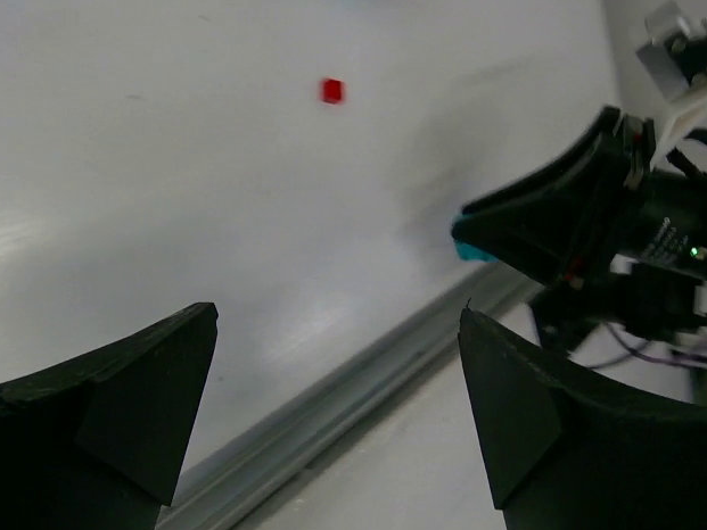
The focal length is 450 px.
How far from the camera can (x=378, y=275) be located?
0.398 metres

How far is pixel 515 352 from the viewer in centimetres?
10.2

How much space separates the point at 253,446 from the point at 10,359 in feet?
0.544

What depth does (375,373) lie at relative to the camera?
402 millimetres

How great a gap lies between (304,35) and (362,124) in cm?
8.4

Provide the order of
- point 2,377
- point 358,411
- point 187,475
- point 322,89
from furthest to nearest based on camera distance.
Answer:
1. point 358,411
2. point 322,89
3. point 187,475
4. point 2,377

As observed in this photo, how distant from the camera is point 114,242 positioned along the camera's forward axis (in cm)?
27.3

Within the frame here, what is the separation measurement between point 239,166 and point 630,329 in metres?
0.454

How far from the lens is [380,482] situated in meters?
0.393

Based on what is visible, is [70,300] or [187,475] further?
[187,475]

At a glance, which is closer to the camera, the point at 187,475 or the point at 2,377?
the point at 2,377

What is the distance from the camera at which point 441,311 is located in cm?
45.2

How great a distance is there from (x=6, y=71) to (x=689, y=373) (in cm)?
108.2

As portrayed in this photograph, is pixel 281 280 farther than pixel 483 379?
Yes

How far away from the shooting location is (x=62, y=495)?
7.3 centimetres

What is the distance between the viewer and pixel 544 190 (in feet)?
0.909

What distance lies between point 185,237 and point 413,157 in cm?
22.7

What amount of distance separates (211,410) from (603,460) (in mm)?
289

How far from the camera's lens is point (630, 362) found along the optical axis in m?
0.695

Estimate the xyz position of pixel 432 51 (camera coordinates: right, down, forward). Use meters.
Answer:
(0.077, -0.211, 0.439)

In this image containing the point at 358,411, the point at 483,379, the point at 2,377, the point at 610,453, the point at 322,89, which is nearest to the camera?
the point at 610,453

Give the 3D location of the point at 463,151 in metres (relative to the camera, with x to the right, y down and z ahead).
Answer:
(0.115, -0.118, 0.467)

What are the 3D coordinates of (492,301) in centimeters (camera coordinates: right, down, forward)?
(15.6, 4.2, 50.4)
